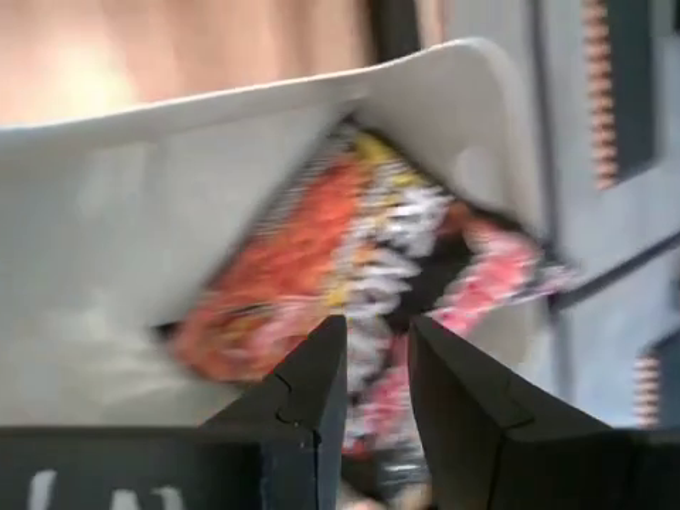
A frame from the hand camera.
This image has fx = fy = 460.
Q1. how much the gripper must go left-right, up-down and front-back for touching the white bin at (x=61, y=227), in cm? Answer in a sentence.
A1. In gripper coordinates, the offset from the fingertips to the white bin is 11.0 cm to the left, 0.8 cm up and 6.2 cm forward.

